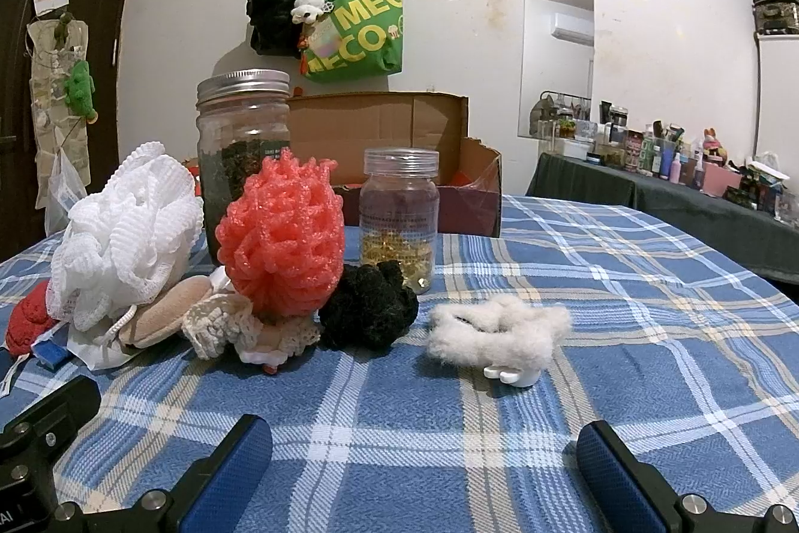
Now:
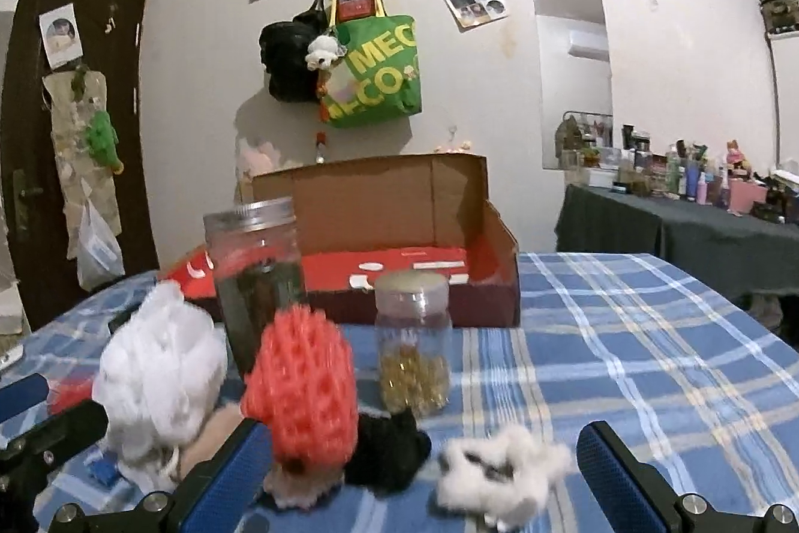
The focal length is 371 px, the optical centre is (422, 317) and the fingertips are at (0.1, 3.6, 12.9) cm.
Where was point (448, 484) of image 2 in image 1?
[441, 335]
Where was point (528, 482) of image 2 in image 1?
[528, 332]
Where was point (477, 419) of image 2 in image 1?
[463, 295]
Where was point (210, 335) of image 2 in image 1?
[189, 194]
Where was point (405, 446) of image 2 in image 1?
[391, 296]
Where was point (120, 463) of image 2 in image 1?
[70, 339]
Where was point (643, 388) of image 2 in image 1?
[630, 290]
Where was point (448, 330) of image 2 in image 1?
[435, 210]
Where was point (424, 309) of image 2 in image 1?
[414, 169]
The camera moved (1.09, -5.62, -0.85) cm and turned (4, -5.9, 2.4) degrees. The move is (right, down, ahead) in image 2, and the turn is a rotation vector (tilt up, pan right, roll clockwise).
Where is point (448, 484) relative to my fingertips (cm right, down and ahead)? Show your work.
In image 1: (441, 335)
Lens distortion: too large to triangulate
Estimated depth ≈ 14.9 cm
Right of the camera ≈ 1.1 cm
Down from the camera ≈ 7.2 cm
From the fingertips = (right, down, depth) - fingertips = (1.1, 7.2, 14.9) - (0.1, 3.6, 12.9) = (1.0, 3.6, 2.0) cm
Would closing now pinch that exact spot? no
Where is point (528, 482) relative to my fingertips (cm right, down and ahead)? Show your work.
In image 1: (528, 332)
Lens distortion: too large to triangulate
Estimated depth ≈ 13.9 cm
Right of the camera ≈ 4.4 cm
Down from the camera ≈ 6.9 cm
From the fingertips = (right, down, depth) - fingertips = (4.4, 6.9, 13.9) - (0.1, 3.6, 12.9) = (4.3, 3.3, 1.0) cm
Would closing now pinch that exact spot? no
